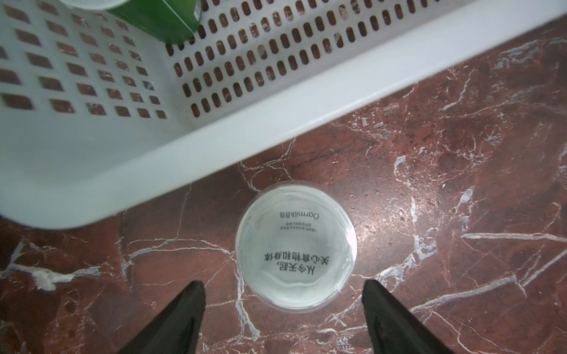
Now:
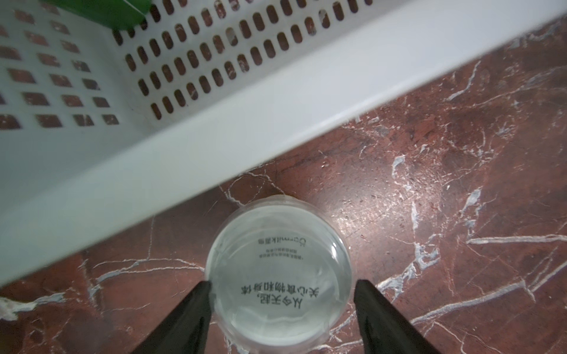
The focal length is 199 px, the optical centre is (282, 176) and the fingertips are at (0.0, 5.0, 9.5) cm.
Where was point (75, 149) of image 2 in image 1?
[139, 134]
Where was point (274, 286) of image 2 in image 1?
[291, 256]
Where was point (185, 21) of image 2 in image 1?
[225, 39]
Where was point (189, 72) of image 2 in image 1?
[225, 79]
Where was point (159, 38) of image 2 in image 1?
[203, 51]
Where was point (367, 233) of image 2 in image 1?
[371, 224]
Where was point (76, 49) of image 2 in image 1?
[139, 57]
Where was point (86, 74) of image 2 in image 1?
[145, 77]
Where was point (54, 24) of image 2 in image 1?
[125, 38]
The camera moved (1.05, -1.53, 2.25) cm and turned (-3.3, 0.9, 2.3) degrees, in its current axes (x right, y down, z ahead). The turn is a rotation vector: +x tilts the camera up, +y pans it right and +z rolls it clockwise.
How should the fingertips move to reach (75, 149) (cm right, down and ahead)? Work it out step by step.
Same point in image 1: (139, 134)
Lens distortion: small
With the camera's turn undone = (139, 134) rotated by (3.3, -0.9, -2.3) degrees = (130, 127)
Parallax in x = 130 - 75 = 55 px
Pixels from centre = 130 - 282 = -152 px
Depth = (focal length × move right - pixels from centre × move ahead) / parallax = (199 × 1.05 - (-152) × 2.25) / 55 = (208.95 - (-342)) / 55 = 550.95 / 55 = 10.0 cm
Right of the camera = (x - centre x) × depth / focal length = (75 - 282) × 10.0 / 199 = -10.4 cm
Down from the camera = (y - centre y) × depth / focal length = (149 - 176) × 10.0 / 199 = -1.4 cm
Offset = (right, down, depth) - fingertips = (-10.4, -1.4, 10.0) - (0.0, 5.0, 9.5) = (-10.4, -6.4, 0.5) cm
Between the fingers? no
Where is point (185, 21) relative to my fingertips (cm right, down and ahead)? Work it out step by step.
Same point in image 1: (225, 39)
Lens distortion: small
With the camera's turn undone = (225, 39) rotated by (3.3, -0.9, -2.3) degrees = (213, 23)
Parallax in x = 213 - 185 = 28 px
Pixels from centre = 213 - 282 = -69 px
Depth = (focal length × move right - pixels from centre × move ahead) / parallax = (199 × 1.05 - (-69) × 2.25) / 28 = (208.95 - (-155.25)) / 28 = 364.2 / 28 = 13.0 cm
Right of the camera ≈ -6.4 cm
Down from the camera ≈ -9.5 cm
Offset = (right, down, depth) - fingertips = (-6.4, -9.5, 13.0) - (0.0, 5.0, 9.5) = (-6.4, -14.5, 3.5) cm
Between the fingers? no
